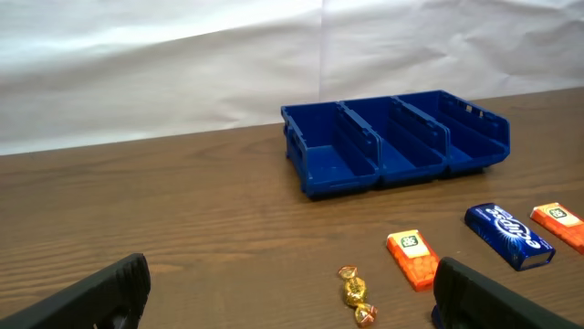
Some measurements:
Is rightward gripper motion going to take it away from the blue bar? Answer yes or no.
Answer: no
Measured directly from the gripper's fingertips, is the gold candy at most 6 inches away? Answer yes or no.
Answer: no
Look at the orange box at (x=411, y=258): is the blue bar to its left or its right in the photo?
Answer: right
